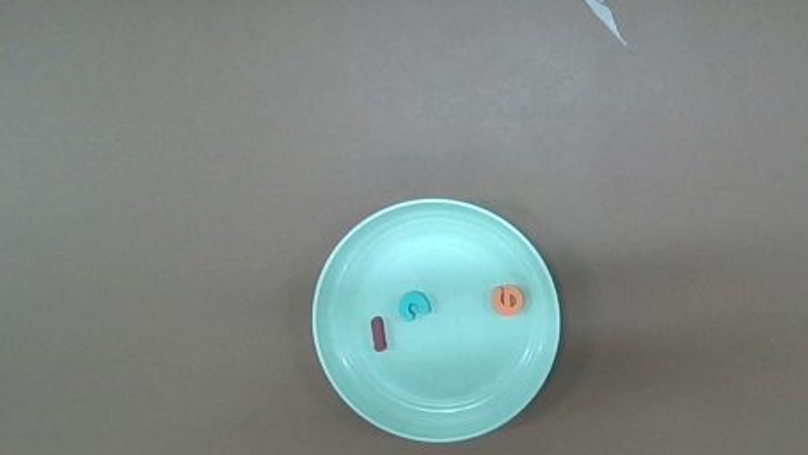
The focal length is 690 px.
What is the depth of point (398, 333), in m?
0.573
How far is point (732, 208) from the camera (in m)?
0.558
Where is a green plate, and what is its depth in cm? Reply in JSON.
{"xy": [441, 390], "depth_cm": 57.6}
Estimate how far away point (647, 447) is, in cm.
58.3
